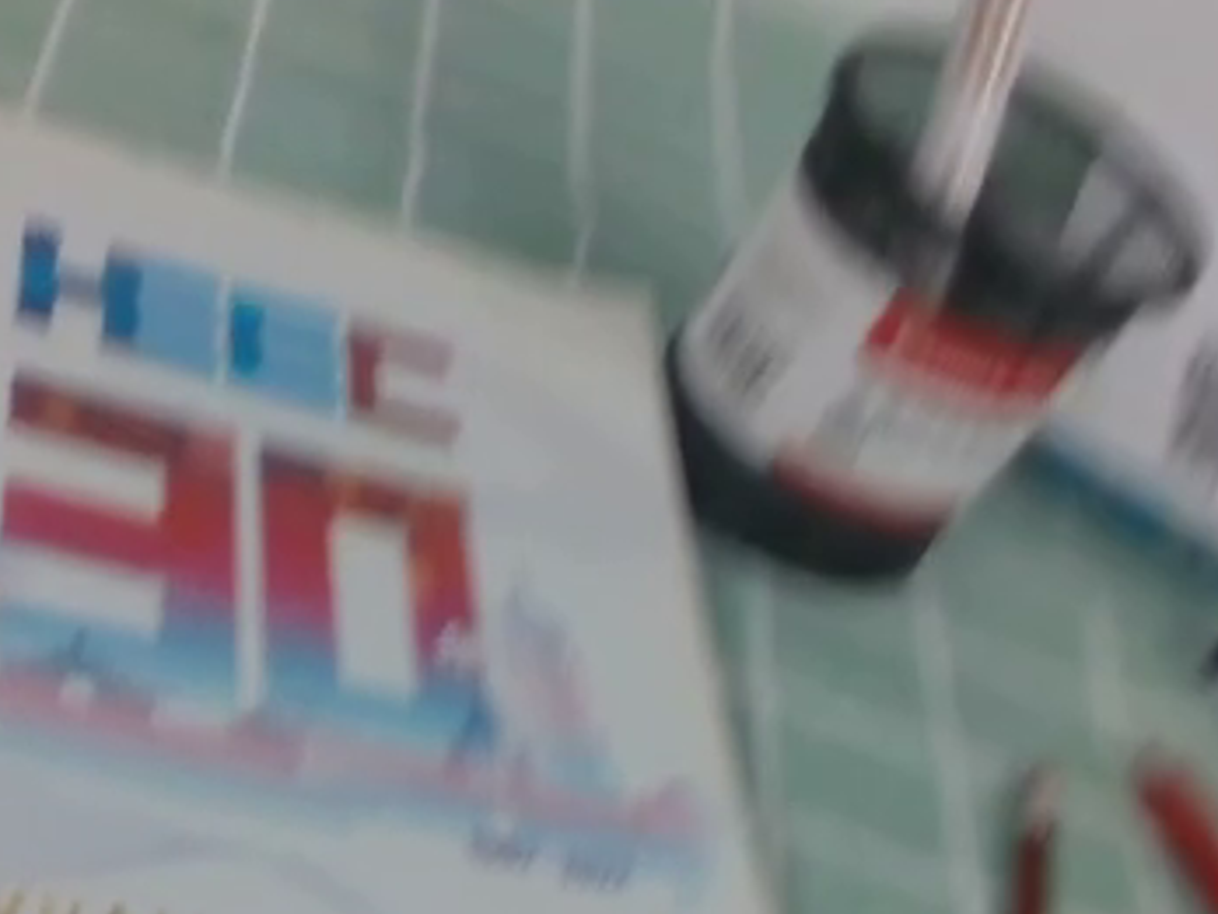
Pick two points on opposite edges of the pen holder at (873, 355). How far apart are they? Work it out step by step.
Actual span: about 12.7 cm
Edge pixels: (786, 559), (1069, 84)
Span in pixels = sqrt((1069 - 786)^2 + (559 - 84)^2) = 553 px
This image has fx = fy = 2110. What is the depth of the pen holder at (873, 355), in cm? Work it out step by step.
Depth = focal length * actual span / span in pixels = 2110 * 12.7 / 553 = 48.5 cm
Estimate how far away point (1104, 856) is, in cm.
47.9
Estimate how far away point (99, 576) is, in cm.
39.5
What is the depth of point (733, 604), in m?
0.489
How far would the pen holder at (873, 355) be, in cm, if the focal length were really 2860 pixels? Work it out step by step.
Depth = focal length * actual span / span in pixels = 2860 * 12.7 / 553 = 65.7 cm
